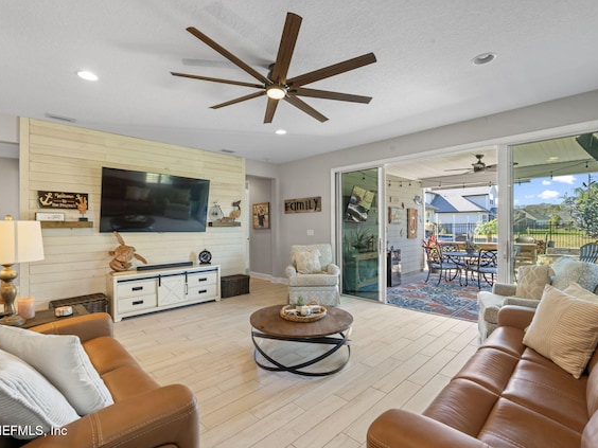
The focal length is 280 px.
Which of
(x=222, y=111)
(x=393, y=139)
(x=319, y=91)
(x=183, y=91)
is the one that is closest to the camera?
(x=319, y=91)

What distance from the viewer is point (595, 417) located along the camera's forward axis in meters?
1.04

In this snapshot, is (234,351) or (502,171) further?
(502,171)

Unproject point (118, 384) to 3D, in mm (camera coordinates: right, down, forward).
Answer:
(-977, 868, 1496)

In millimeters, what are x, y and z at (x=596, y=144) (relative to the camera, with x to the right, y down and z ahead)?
(3177, -851, 3168)

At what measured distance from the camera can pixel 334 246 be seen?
18.0 ft

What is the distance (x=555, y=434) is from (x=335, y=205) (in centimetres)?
448

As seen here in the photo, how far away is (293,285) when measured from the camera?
4339mm

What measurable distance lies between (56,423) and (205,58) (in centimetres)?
253

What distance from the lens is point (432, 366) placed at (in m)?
2.68

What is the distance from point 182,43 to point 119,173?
2.71m

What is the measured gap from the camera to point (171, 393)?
1.14 m

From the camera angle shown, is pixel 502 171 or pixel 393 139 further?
pixel 393 139

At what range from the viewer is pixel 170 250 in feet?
15.8

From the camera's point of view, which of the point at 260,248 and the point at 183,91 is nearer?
the point at 183,91

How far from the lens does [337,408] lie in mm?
2059

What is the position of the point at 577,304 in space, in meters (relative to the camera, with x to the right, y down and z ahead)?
(1.71, 0.50, 1.81)

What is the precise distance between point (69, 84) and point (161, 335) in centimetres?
286

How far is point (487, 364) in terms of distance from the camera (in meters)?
1.76

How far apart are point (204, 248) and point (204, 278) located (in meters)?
0.68

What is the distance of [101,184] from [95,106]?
1.26m

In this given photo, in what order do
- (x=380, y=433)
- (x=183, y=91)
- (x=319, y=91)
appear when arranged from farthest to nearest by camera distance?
1. (x=183, y=91)
2. (x=319, y=91)
3. (x=380, y=433)

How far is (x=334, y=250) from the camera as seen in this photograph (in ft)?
18.0
